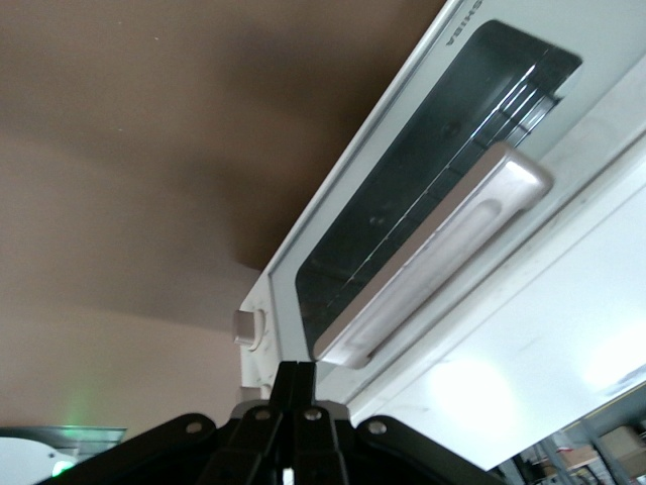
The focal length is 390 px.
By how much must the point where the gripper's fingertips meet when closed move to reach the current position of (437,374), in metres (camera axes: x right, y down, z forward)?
(0.065, 0.013, 0.040)

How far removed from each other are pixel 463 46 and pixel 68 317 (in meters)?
0.428

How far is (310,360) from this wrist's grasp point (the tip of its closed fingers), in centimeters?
10.5

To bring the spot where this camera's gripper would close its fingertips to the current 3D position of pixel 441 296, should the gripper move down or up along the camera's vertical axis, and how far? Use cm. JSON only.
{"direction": "up", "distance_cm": 2.9}

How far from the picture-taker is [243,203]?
35.1cm

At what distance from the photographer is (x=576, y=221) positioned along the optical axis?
14.2 centimetres

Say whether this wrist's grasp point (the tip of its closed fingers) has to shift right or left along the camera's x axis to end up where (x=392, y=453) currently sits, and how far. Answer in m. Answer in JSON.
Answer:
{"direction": "right", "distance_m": 0.025}

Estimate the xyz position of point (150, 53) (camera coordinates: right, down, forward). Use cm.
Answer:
(-11.7, -12.6, 25.6)

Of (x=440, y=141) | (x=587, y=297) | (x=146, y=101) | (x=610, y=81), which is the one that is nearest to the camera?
(x=610, y=81)

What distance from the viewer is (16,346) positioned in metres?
0.403

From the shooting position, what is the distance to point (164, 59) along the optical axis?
26.0cm

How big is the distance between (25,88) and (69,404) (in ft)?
1.346

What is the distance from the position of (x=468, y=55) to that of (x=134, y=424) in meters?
0.619

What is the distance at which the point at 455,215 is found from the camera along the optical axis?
0.152 m

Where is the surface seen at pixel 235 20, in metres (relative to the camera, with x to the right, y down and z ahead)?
(-0.061, -0.147, 0.254)

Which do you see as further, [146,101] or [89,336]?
[89,336]

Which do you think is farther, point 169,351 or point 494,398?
point 169,351

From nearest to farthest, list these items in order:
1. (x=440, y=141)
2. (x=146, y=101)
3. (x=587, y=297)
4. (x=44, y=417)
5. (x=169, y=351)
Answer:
(x=587, y=297), (x=440, y=141), (x=146, y=101), (x=169, y=351), (x=44, y=417)

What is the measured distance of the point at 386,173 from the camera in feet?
0.860

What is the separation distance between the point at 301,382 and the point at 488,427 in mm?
195

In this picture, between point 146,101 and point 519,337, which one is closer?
point 519,337

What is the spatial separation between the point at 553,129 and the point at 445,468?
0.454ft

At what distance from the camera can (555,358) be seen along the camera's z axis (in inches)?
8.35

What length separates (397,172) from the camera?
253 millimetres

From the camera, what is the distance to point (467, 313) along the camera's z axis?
0.168 m

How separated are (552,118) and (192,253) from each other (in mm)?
316

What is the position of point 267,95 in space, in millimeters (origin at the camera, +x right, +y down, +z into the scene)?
(-45, -111, 292)
